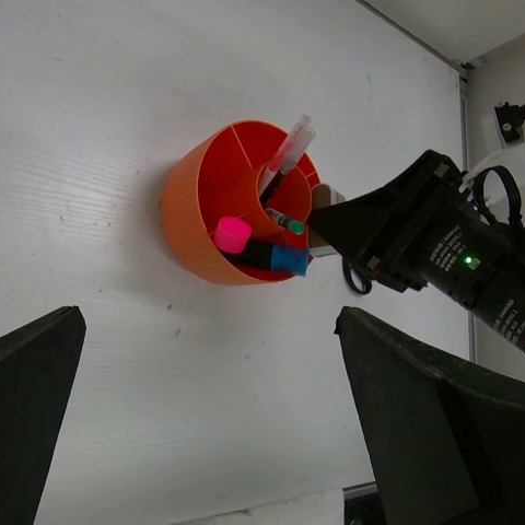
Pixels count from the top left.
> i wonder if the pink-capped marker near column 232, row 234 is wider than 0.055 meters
No.
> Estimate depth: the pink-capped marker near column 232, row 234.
About 31.8 centimeters.
